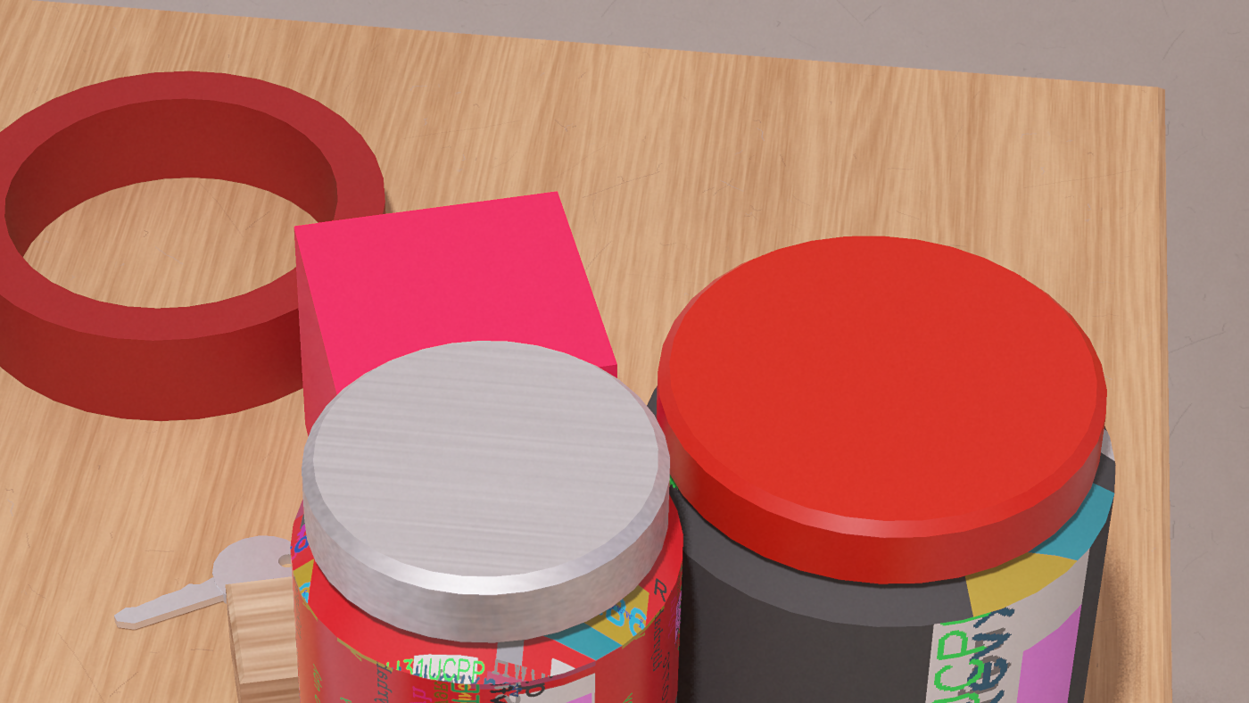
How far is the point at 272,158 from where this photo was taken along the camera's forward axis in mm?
854

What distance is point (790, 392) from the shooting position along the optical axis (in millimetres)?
628

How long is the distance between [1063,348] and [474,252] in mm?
163

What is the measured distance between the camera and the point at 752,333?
25.17 inches

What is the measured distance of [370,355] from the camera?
732 mm

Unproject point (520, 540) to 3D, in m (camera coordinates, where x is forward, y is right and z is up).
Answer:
(0.578, -0.017, -0.030)

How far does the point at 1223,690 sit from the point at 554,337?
4.346 ft

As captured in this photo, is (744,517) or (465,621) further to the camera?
(744,517)

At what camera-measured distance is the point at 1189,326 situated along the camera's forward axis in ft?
7.32

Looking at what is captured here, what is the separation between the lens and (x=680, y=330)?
2.098 feet

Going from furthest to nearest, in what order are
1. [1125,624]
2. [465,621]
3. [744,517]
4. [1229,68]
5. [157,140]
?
[1229,68] > [157,140] > [1125,624] > [744,517] > [465,621]

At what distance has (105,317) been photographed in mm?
790

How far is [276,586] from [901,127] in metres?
0.23

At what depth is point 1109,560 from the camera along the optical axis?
0.77m

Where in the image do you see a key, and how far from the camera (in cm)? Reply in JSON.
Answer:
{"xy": [226, 570], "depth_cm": 76.1}

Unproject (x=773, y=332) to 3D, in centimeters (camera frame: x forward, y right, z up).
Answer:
(64.0, 2.7, 0.3)

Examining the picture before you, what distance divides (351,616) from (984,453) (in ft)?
0.37

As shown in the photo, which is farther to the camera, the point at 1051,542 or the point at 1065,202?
the point at 1065,202
